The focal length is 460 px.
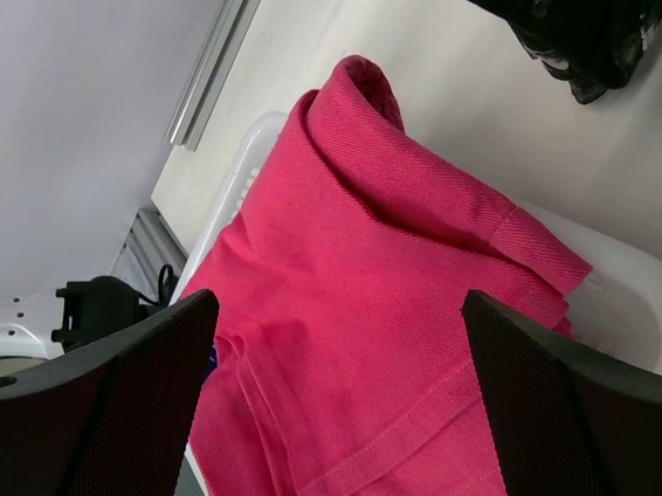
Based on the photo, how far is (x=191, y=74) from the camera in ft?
2.252

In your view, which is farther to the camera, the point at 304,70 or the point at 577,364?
the point at 304,70

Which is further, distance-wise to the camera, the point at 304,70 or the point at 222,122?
the point at 222,122

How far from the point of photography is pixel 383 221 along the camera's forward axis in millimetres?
213

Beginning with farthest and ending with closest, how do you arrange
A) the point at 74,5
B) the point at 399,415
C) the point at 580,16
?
the point at 74,5, the point at 399,415, the point at 580,16

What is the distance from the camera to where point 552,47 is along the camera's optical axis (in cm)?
20.8

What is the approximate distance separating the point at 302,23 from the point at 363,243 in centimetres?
43.6

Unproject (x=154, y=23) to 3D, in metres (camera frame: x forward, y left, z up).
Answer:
(0.662, 0.256, 0.326)

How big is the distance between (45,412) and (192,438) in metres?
0.277

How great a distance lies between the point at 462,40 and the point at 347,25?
0.544 ft

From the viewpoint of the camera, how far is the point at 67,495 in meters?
0.075

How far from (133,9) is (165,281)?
1.257 feet

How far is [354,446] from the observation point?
0.276m

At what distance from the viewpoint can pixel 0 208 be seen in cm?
67.6

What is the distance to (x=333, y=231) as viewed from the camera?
25.2 centimetres

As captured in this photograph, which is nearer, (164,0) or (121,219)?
(164,0)

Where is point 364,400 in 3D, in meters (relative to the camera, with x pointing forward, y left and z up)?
(0.282, -0.021, -0.094)

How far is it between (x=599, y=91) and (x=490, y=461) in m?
0.224

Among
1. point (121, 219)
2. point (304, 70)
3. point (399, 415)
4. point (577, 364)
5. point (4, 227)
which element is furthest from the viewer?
point (121, 219)

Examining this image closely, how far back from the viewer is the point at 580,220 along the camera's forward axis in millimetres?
284

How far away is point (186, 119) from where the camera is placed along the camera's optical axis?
0.687 m

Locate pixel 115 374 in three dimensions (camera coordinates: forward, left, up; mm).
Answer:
(87, 40, -24)

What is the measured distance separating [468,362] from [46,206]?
710 mm
